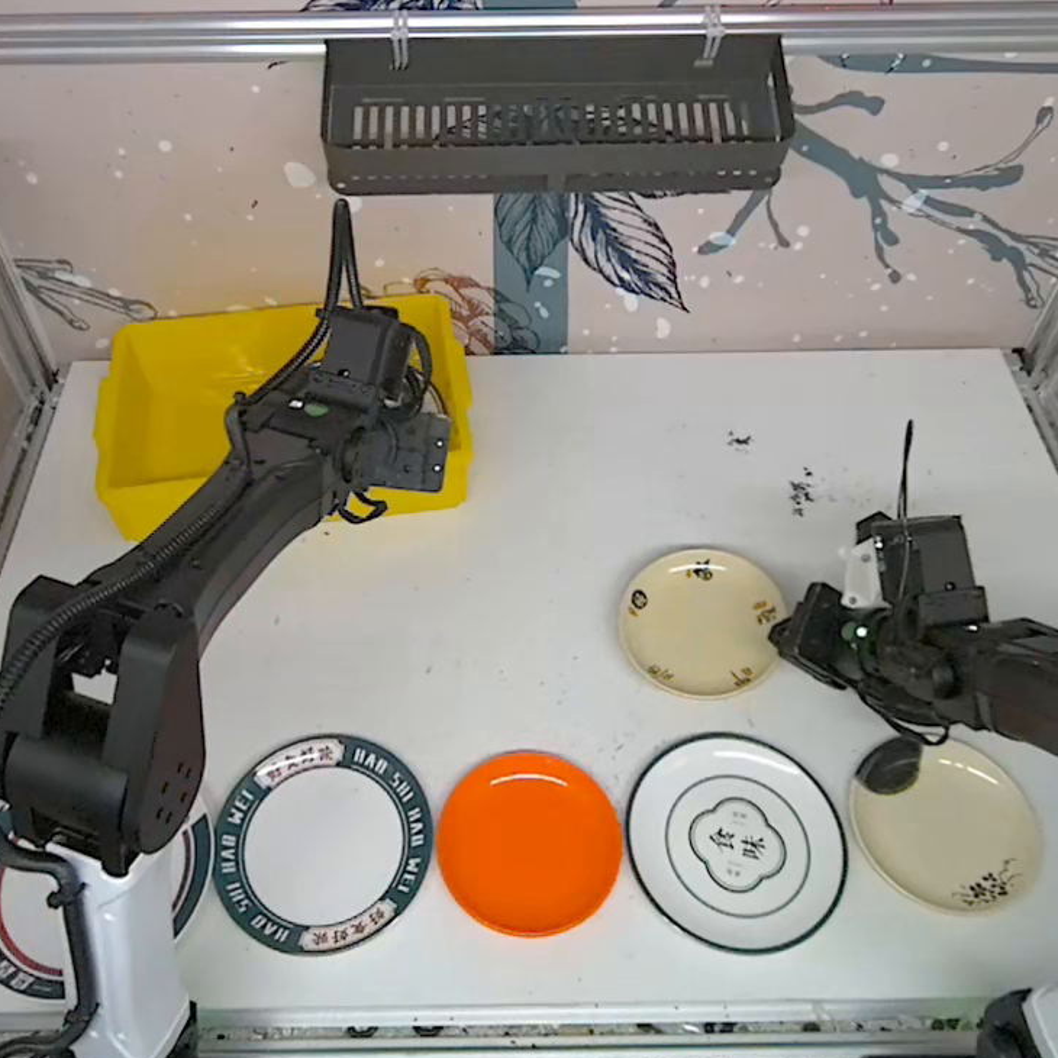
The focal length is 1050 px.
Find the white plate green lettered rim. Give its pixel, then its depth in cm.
(321, 845), 87.7 cm
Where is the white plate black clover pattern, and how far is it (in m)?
(734, 845), 0.873 m
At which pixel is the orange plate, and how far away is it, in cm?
(531, 844), 87.3 cm
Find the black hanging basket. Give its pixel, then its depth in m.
(394, 125), 0.968 m
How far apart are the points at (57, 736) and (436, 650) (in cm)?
50.9
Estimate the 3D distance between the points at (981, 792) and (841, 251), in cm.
59.4
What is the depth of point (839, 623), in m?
0.843
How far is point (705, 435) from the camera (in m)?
1.189
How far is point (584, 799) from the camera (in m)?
0.886
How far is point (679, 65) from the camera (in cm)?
97.0
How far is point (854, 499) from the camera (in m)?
1.127
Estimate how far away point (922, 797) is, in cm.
90.1
